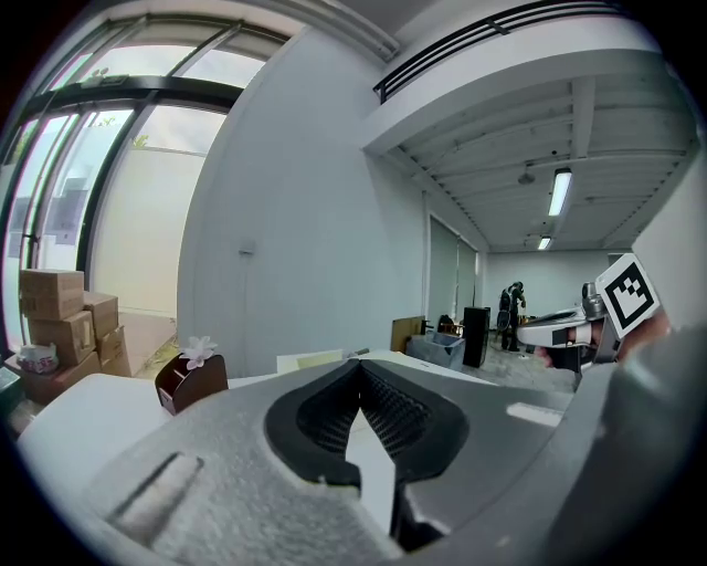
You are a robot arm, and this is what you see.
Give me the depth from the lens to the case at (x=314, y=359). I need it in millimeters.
526

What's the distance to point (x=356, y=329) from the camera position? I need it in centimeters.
137.6

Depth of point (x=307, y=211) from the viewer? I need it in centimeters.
109.2

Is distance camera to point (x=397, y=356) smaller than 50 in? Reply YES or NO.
YES.

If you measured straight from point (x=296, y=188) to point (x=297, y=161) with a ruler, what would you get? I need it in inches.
8.6

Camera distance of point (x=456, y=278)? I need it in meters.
3.255

